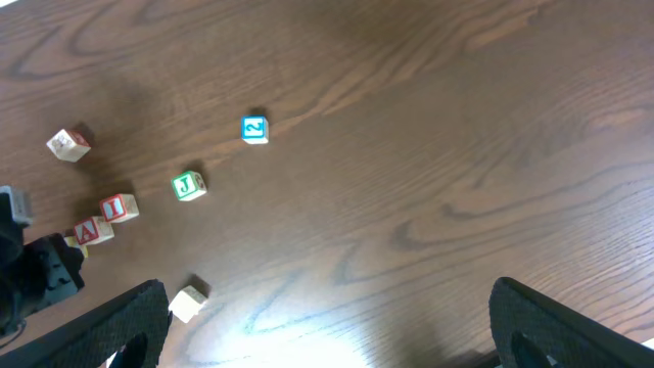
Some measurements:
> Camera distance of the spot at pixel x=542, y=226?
44.5 centimetres
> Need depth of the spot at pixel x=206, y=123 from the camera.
46.6 centimetres
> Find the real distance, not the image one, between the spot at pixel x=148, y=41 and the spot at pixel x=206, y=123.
15.2 centimetres
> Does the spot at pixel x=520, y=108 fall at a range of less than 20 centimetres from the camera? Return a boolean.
false
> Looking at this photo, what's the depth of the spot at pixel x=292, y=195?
45.6 centimetres
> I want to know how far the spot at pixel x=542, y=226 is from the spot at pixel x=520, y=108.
16.4 centimetres
